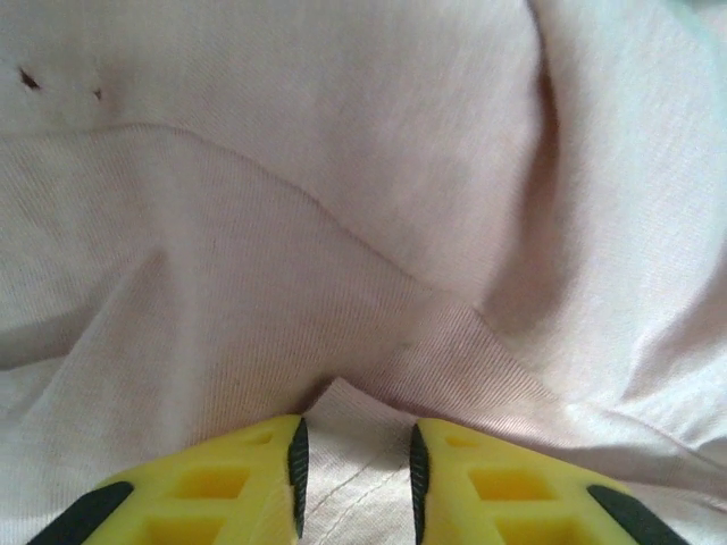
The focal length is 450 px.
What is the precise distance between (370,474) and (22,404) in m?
0.071

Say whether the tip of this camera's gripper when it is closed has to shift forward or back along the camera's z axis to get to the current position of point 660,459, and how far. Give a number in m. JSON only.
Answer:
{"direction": "forward", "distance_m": 0.018}

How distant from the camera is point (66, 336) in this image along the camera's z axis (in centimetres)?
8.9

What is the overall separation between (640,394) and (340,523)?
7.4 cm

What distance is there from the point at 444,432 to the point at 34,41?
0.094 m

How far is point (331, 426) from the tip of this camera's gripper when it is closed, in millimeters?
7

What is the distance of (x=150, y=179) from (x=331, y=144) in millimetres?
35

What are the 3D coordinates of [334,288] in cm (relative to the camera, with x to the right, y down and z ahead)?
(-0.4, 0.2, 8.3)

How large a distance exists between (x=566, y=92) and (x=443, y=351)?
50 mm

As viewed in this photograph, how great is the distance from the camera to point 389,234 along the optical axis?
79mm

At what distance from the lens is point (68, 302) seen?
0.087 meters

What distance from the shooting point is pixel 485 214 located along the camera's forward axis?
0.251ft

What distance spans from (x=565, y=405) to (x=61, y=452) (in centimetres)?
10.3

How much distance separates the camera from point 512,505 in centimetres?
6.0

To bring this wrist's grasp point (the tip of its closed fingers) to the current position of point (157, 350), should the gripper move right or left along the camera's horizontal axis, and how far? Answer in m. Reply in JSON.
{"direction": "left", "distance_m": 0.040}

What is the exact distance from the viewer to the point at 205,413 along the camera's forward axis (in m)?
0.085

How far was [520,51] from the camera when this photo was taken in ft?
0.205

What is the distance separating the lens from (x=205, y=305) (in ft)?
0.275

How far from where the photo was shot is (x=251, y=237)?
81mm

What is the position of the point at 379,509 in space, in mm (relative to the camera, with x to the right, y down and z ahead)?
(6, 54, 103)

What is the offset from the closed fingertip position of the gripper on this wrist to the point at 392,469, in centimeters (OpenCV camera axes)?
(0.7, 0.8, 0.4)

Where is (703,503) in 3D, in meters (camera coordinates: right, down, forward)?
(0.090, 0.059, 0.115)

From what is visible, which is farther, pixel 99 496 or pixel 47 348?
pixel 47 348

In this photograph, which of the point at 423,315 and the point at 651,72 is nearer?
the point at 651,72

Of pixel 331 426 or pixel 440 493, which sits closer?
pixel 440 493
